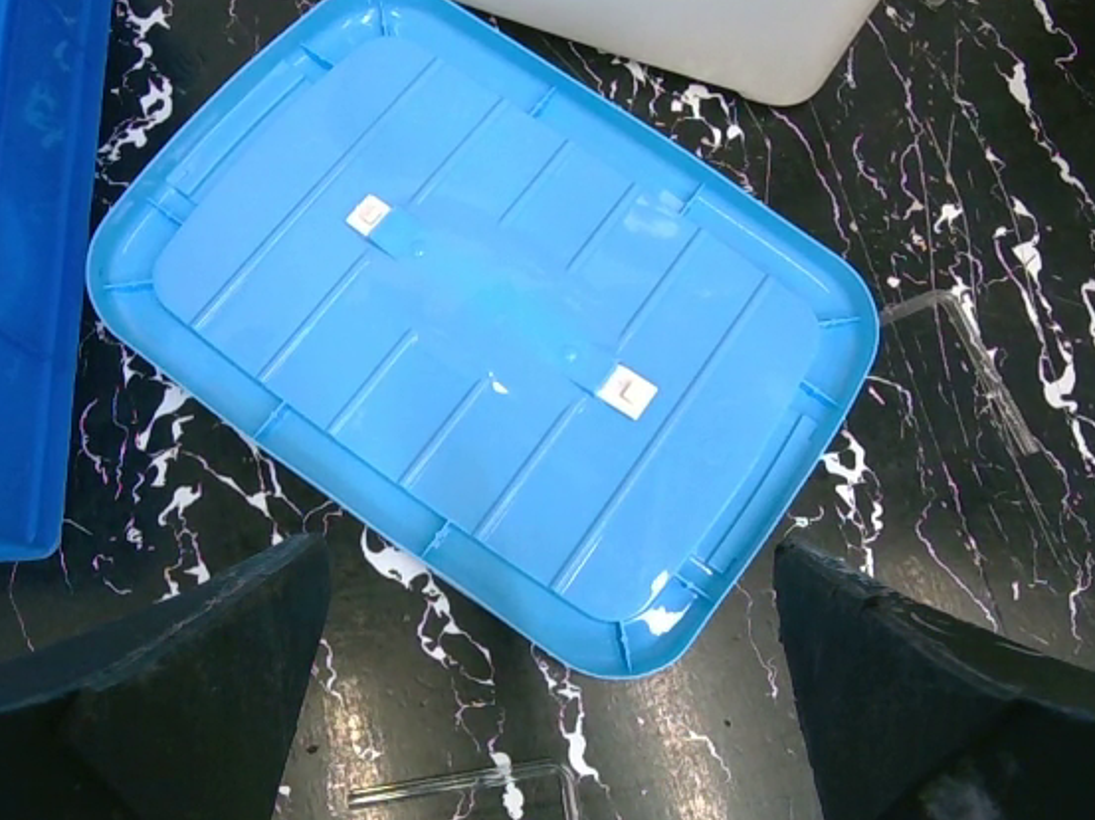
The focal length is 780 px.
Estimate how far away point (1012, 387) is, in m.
0.393
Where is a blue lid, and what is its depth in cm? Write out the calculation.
Pixel: (468, 296)
Opposite edges: (202, 111), (781, 516)
Span in pixels = √((781 - 202)² + (516 - 111)²) = 707 px
Actual span ≈ 34.4 cm
Depth = focal length · actual span / span in pixels = 780 · 34.4 / 707 = 38.0 cm
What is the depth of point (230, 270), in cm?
36.8
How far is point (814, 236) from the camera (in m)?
0.405
